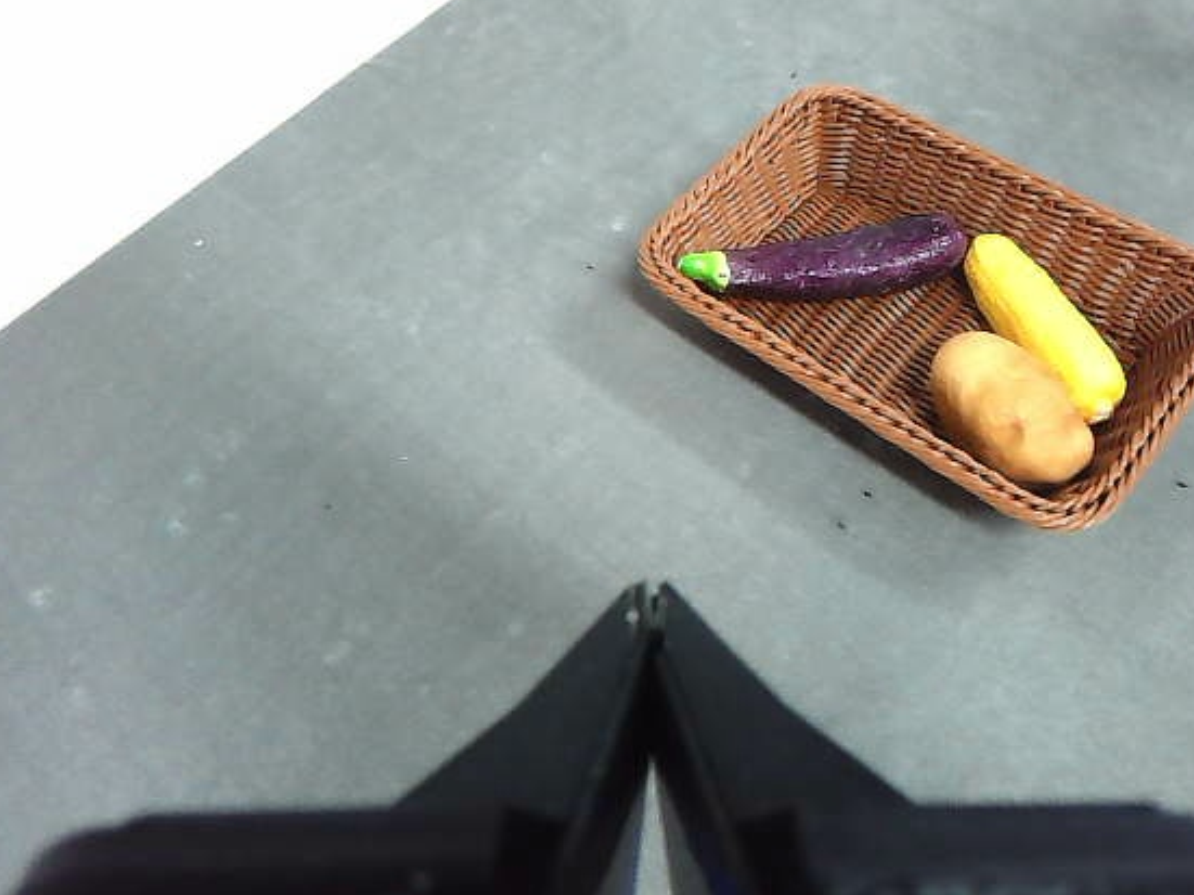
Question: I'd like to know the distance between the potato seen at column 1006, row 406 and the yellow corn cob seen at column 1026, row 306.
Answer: ~3.2 in

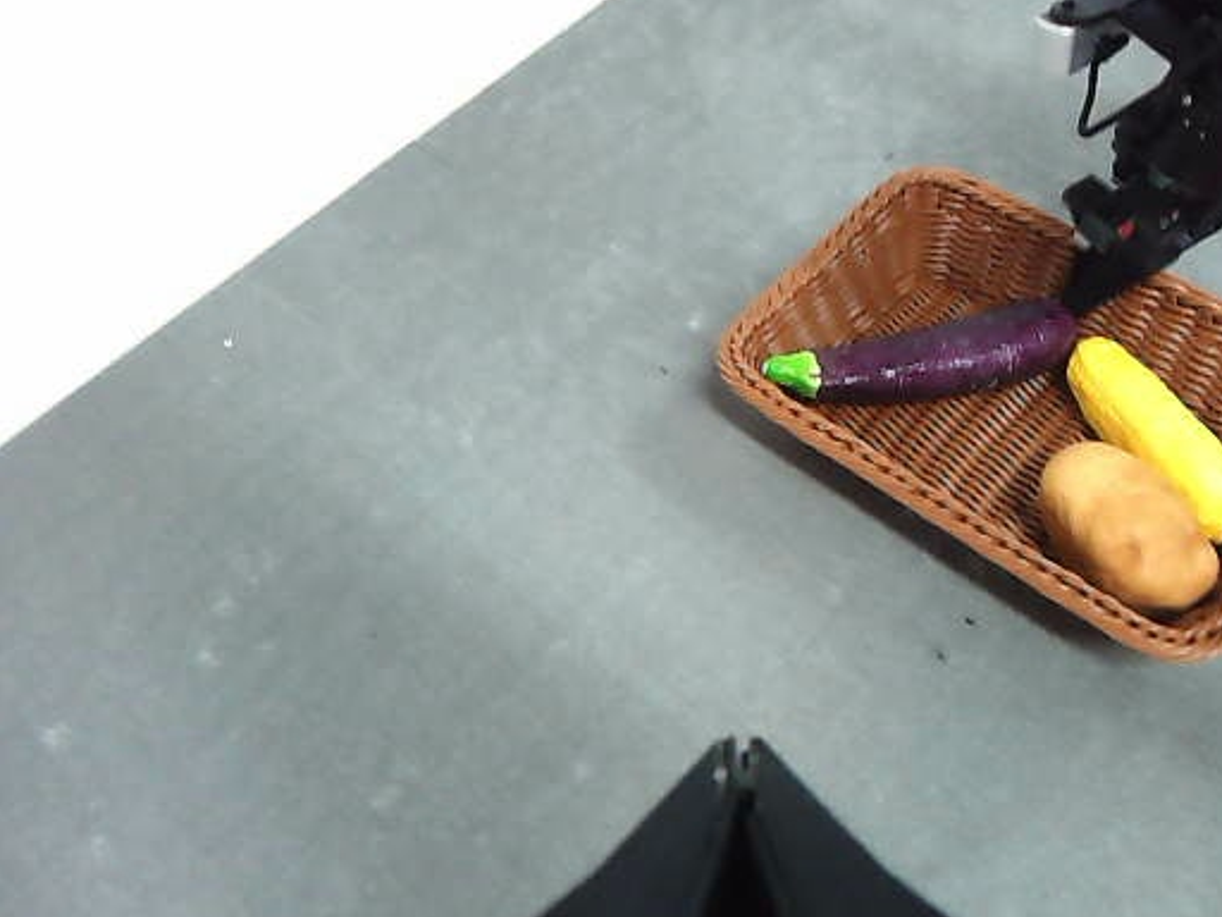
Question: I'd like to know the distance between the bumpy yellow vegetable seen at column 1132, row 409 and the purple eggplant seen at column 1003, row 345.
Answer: ~3.0 in

